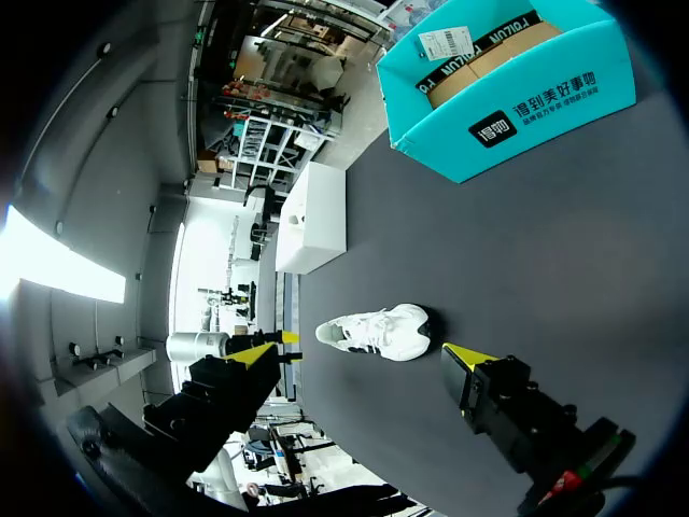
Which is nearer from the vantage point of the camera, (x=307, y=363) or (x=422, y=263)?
(x=422, y=263)

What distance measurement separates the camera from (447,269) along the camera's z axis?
373 mm

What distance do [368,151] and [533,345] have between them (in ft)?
2.150

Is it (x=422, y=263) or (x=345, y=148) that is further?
(x=345, y=148)

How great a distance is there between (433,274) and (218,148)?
4.182m

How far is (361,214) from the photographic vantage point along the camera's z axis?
639 millimetres

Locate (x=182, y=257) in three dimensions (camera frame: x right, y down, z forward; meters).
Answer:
(-3.882, -0.155, 3.805)

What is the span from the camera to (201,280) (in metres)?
3.959

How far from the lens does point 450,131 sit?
0.240 meters

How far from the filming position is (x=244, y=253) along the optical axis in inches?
175.33

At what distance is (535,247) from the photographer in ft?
0.785

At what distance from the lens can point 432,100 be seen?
405 millimetres

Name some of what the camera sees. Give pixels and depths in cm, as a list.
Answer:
- shoebox (507, 97): 16.3 cm
- distant sneaker (377, 333): 39.2 cm
- white box (313, 217): 64.4 cm

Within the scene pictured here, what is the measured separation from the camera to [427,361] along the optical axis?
37.9 centimetres

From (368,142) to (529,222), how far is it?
7.729ft

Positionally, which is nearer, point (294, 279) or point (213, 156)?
point (294, 279)

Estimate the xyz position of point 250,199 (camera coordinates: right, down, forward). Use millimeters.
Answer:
(-1861, -1100, 3382)

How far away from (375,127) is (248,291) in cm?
332.6
